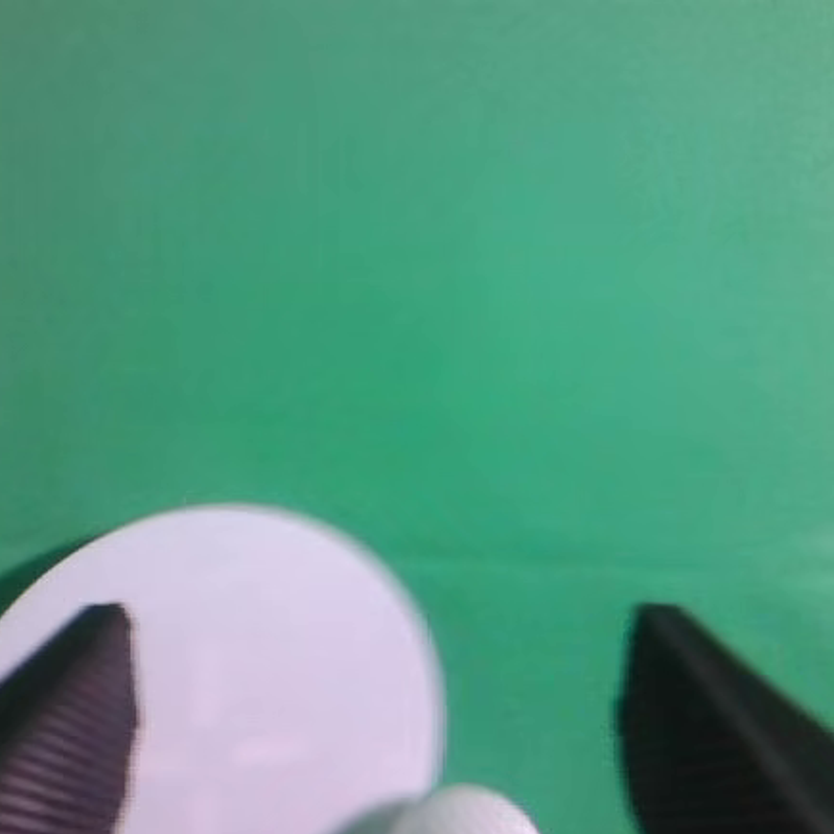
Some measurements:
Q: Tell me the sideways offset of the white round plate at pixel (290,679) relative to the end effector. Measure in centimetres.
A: That's 2.3 centimetres to the left.
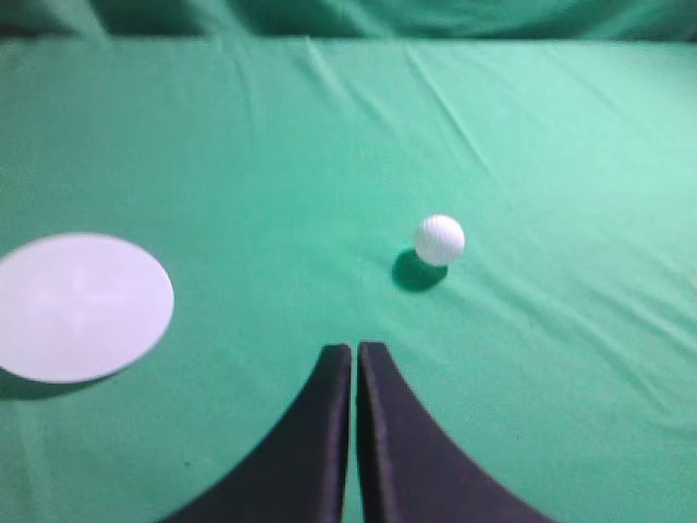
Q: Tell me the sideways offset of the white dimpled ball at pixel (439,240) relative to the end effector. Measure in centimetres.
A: That's 6.5 centimetres to the right.
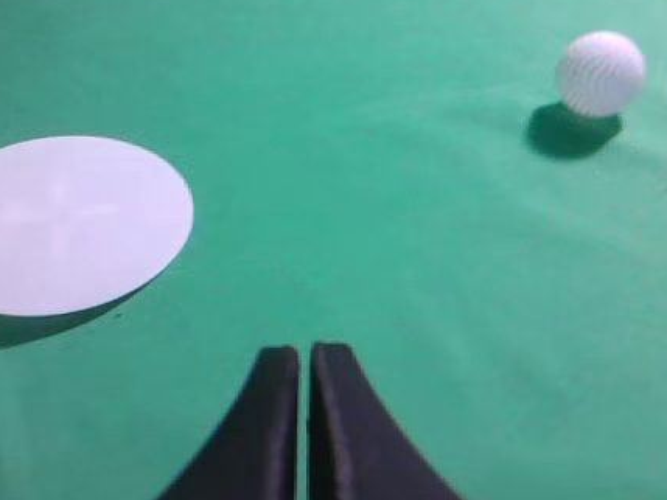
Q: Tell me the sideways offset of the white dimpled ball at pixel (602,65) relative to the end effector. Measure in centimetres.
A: That's 13.7 centimetres to the right.
